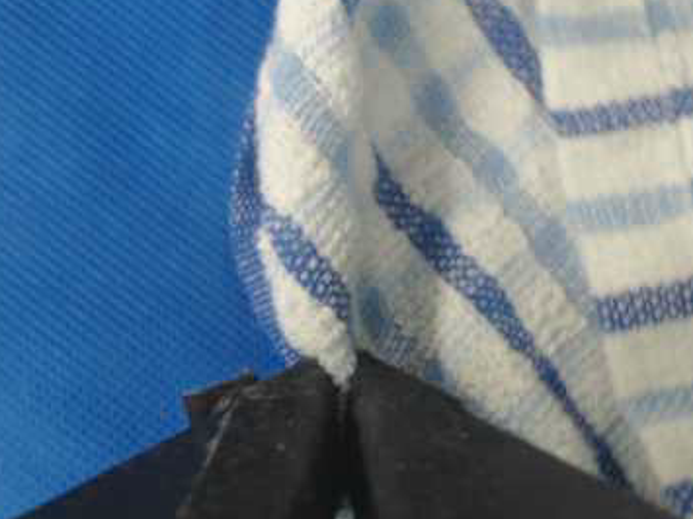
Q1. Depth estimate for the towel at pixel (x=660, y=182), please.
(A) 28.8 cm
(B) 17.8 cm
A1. B

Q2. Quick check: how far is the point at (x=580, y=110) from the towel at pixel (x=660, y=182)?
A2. 1.5 cm.

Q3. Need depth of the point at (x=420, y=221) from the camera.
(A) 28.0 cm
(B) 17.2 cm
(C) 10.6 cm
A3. B

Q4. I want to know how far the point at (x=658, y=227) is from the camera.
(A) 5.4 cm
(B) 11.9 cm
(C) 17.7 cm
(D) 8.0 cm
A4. C

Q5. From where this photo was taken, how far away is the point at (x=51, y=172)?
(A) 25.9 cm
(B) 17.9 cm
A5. B

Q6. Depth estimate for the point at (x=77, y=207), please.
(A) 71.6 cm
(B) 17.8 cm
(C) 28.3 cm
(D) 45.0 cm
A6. B

